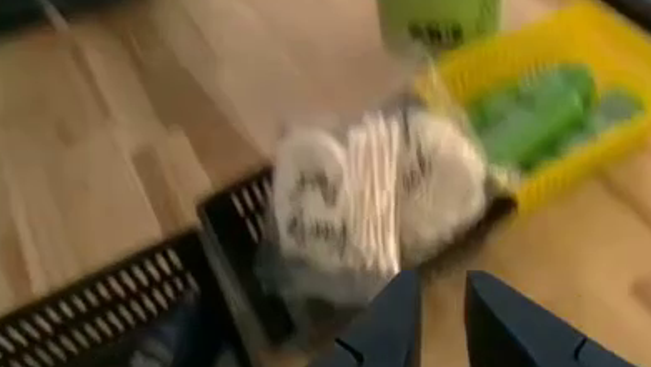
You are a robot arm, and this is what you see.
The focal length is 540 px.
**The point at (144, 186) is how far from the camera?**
approx. 42.0cm

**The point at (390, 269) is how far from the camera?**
approx. 27.3cm

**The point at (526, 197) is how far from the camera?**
approx. 30.6cm

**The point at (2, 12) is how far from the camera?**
approx. 56.1cm

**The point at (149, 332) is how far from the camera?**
approx. 31.7cm

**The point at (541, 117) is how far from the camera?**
approx. 32.9cm

